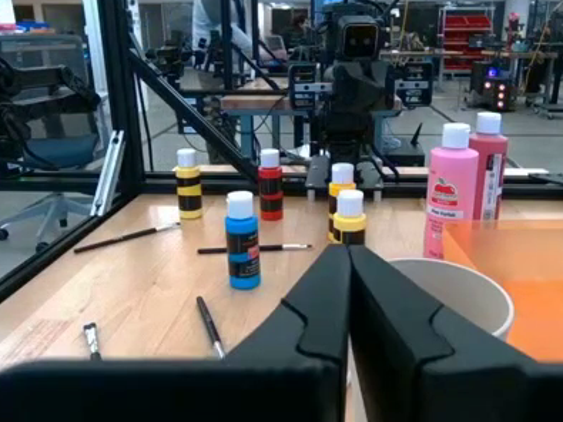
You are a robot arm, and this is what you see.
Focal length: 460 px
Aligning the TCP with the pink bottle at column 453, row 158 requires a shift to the right.
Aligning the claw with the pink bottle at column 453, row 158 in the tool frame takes 0.141 m right and 0.086 m down.
